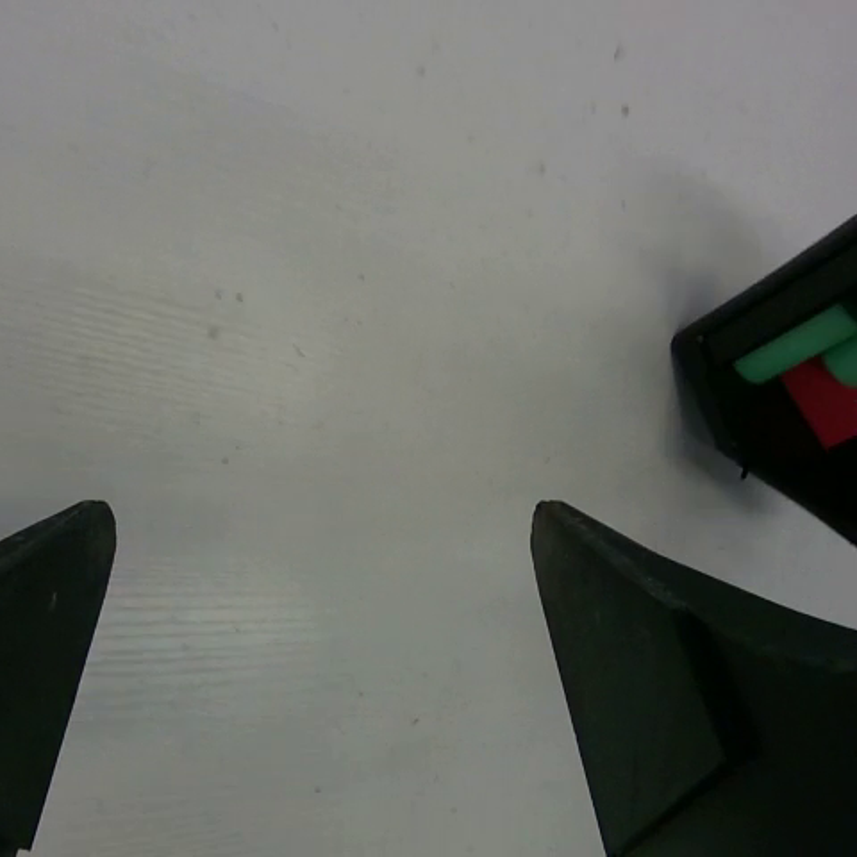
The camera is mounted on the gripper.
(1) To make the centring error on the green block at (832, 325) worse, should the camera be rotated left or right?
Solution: left
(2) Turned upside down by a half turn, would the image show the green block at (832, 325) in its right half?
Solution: no
